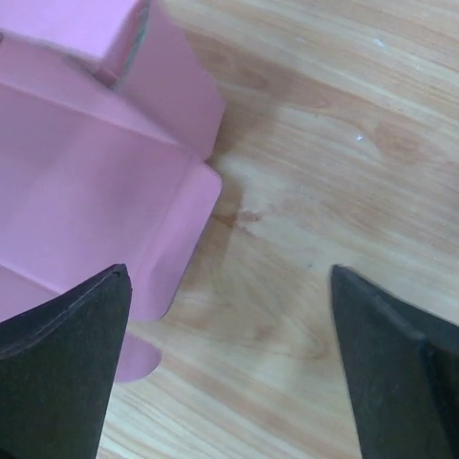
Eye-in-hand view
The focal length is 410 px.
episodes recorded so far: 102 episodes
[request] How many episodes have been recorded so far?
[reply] 102 episodes have been recorded so far.
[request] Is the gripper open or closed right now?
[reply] The gripper is open, with a clear gap between its fingers.
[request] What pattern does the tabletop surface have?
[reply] wood grain with knots
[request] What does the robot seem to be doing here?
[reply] It seems to be moving in on or working near a pink boxy object, but the exact task isn't clear.
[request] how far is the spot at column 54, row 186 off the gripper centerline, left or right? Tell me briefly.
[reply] My estimate is 3.0 inches left.
